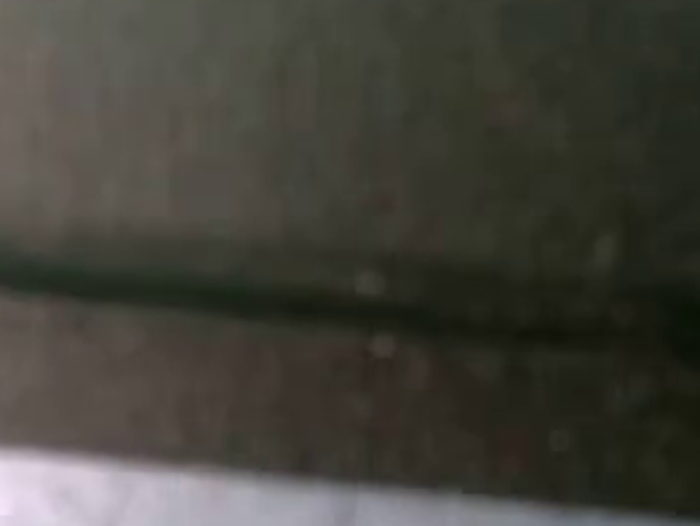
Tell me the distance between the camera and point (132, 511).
2.1 inches
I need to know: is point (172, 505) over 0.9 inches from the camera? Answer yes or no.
Yes
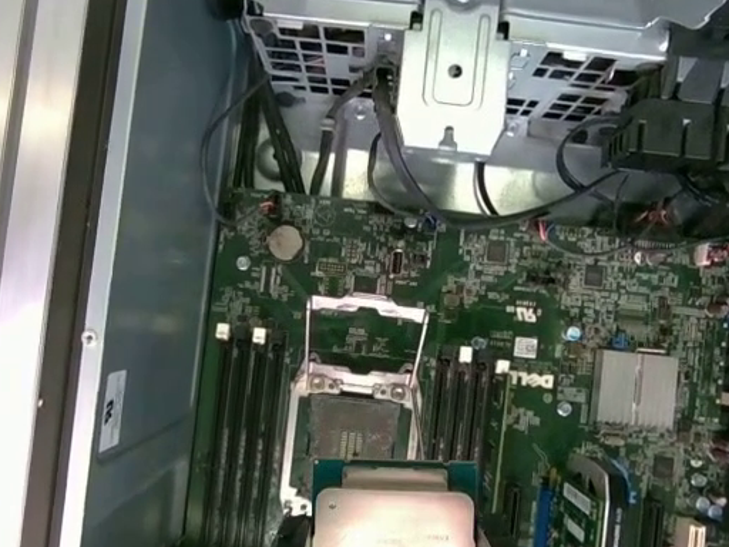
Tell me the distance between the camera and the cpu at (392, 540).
5.6 inches
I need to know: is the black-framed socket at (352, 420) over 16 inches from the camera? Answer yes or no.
No
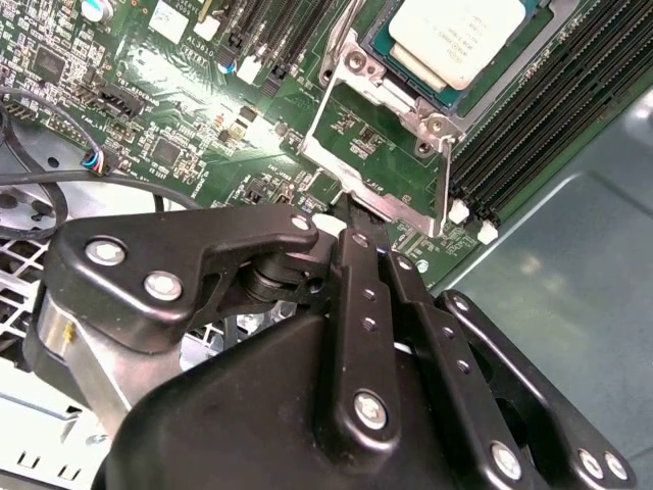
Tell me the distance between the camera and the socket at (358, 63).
6.6 inches
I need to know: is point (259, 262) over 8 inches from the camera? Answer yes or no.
No
